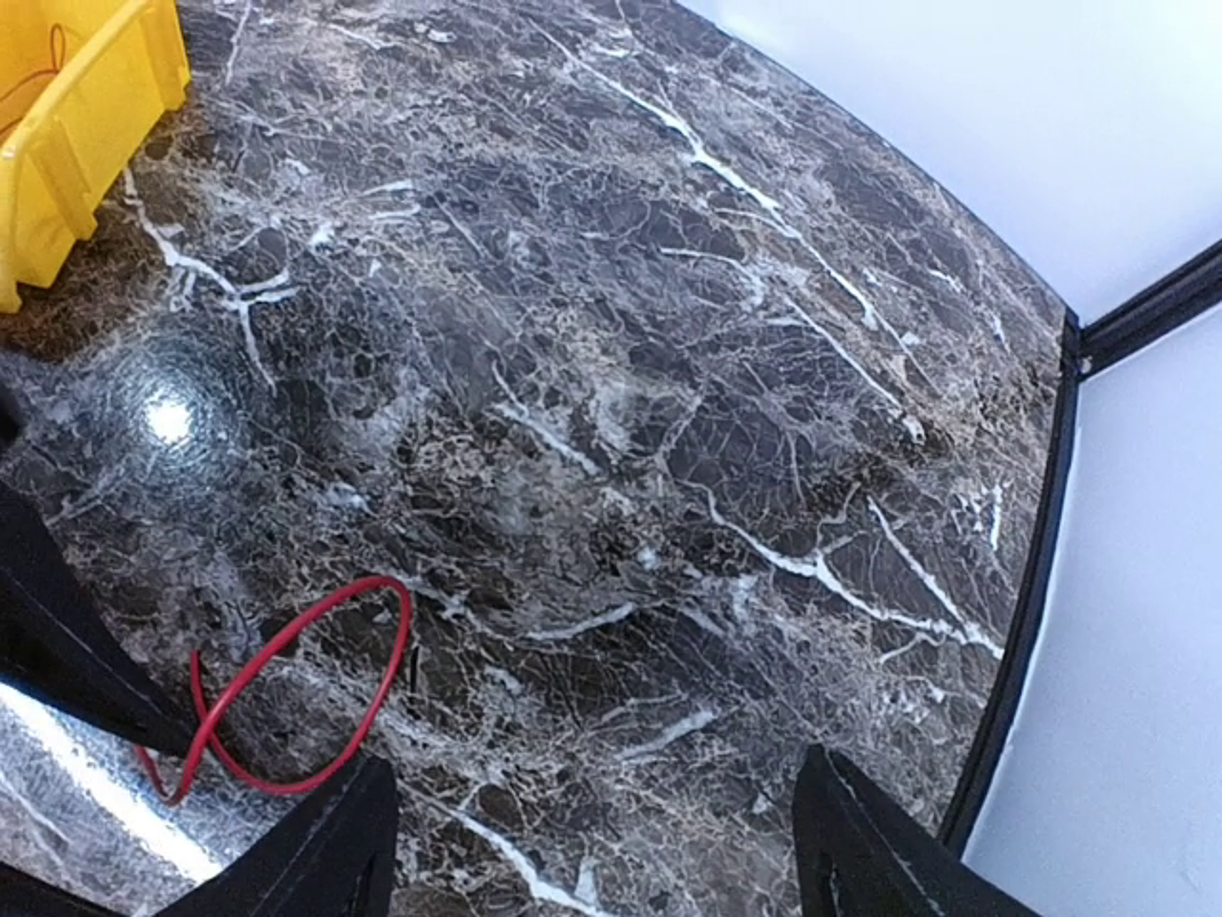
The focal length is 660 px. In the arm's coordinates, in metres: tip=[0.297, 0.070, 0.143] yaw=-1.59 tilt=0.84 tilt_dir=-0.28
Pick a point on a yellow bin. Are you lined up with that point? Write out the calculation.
Yellow bin: at (90, 67)
Going straight down, the gripper lands at: (491, 736)
Error right in the picture: about -0.195 m
Error up in the picture: about 0.229 m
Picture right, in the arm's axes = (cos(yaw), sin(yaw)) = (cos(-1.59), sin(-1.59)) = (-0.019, -1.000)
Picture up, in the arm's axes = (-sin(yaw), cos(yaw)) = (1.000, -0.019)
Move = error right * picture right + error up * picture up = -0.195 * (-0.019, -1.000) + 0.229 * (1.000, -0.019) = (0.233, 0.191) m
Goal = tip + move = (0.297, 0.070) + (0.233, 0.191) = (0.530, 0.261) m
Distance to move = sqrt(0.233^2 + 0.191^2) = 0.301 m
Lined up (within 0.02 m)? 0.301 >= 0.02, so no
